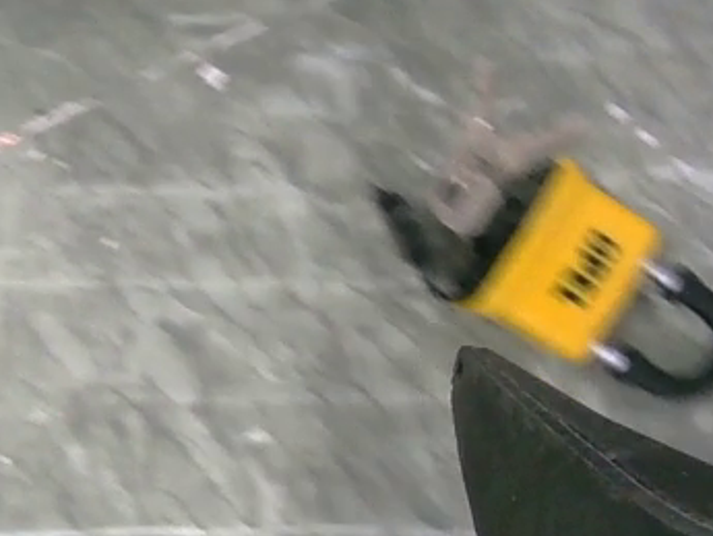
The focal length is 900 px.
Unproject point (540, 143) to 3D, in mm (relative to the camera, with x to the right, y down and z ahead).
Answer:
(54, -37, 279)

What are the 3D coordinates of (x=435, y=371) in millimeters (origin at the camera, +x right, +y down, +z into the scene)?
(22, 31, 277)

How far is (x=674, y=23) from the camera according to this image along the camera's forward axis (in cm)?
28.2

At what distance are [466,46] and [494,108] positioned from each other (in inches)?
0.82

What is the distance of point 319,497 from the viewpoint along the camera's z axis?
27.4 cm

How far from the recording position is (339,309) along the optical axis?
275 millimetres

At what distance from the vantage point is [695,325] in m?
0.281

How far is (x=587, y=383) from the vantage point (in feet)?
0.915

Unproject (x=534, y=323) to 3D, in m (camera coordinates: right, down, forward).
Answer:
(0.046, 0.015, 0.251)

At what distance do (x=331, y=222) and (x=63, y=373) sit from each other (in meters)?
0.096

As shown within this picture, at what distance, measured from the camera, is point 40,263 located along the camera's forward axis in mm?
271

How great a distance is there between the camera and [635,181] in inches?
11.04

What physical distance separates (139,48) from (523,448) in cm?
20.1

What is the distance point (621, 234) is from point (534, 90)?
54mm

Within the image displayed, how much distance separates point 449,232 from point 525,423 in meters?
0.158

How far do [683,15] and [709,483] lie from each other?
219mm

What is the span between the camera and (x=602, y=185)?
11.01 inches

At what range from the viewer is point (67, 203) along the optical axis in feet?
0.891
